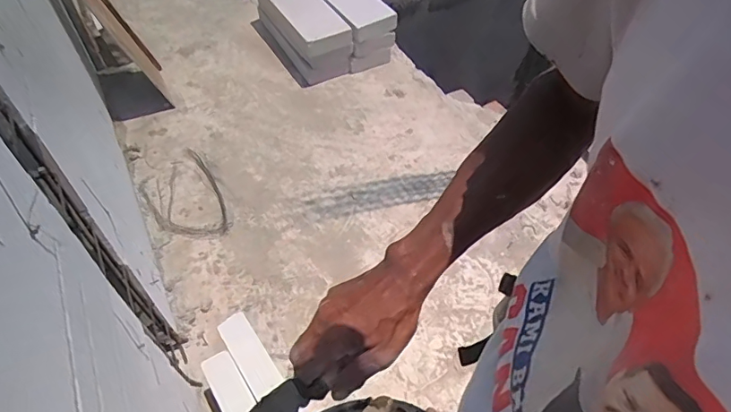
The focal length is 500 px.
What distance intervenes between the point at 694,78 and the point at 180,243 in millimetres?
1606

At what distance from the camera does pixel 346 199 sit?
1.69m

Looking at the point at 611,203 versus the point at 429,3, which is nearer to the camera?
the point at 611,203

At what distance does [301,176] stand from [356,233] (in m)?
0.30

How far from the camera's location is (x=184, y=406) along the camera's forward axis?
45.61 inches

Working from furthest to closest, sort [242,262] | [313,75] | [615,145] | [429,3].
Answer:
[429,3] > [313,75] > [242,262] > [615,145]

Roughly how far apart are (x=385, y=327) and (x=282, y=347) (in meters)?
1.04

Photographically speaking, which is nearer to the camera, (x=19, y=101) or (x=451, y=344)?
(x=19, y=101)

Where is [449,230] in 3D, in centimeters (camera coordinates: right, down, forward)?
(7.6, 2.2, 45.7)

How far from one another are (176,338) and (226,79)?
3.595ft

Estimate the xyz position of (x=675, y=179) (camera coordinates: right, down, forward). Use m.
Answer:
(0.134, -0.011, 0.218)

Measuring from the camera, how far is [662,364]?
205 mm

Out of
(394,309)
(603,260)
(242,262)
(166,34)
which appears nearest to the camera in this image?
(603,260)

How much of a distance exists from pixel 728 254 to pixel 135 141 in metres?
1.99

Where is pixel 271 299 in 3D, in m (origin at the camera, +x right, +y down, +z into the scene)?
(-0.275, 0.275, 1.482)

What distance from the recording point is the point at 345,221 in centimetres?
163.2

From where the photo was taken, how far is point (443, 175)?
1.72 metres

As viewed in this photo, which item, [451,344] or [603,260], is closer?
[603,260]

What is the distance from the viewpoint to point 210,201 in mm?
1700

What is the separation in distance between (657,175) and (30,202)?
2.203ft

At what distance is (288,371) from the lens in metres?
1.38

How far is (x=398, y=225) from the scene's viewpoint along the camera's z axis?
162.9 cm

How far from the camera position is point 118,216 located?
1649mm
